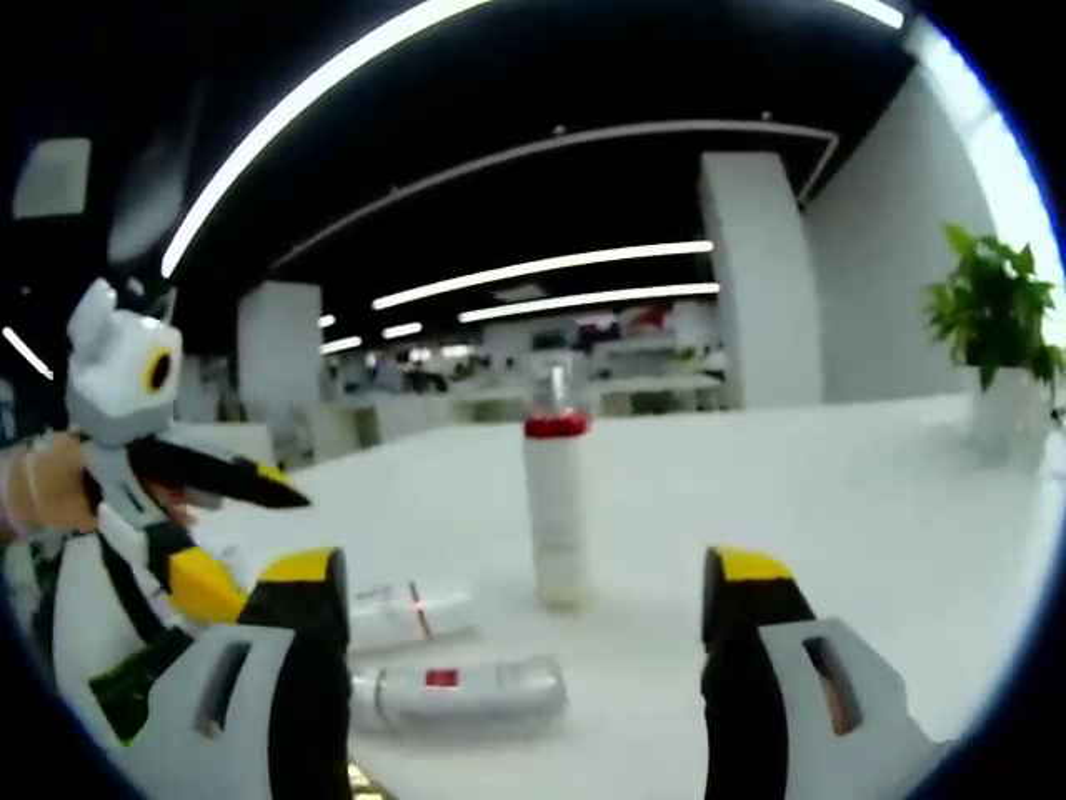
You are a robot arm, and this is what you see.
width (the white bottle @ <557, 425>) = 3.4 cm.
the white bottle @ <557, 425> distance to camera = 19.5 cm.
